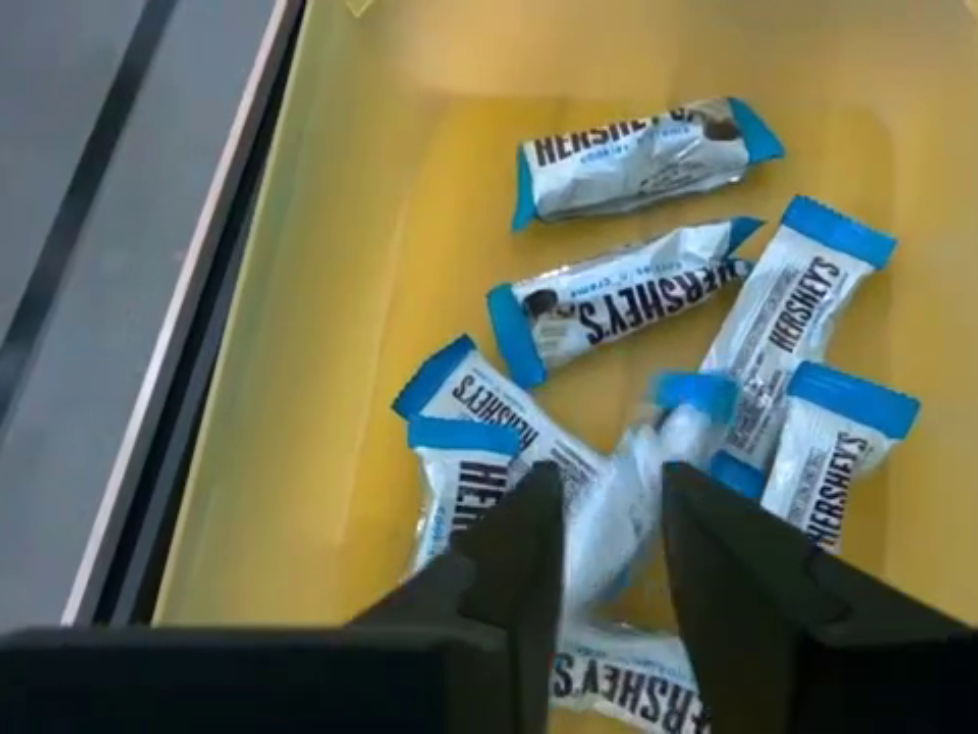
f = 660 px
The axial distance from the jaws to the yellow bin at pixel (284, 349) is 8.6 centimeters.
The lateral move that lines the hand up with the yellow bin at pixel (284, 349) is 8.9 centimeters to the left.
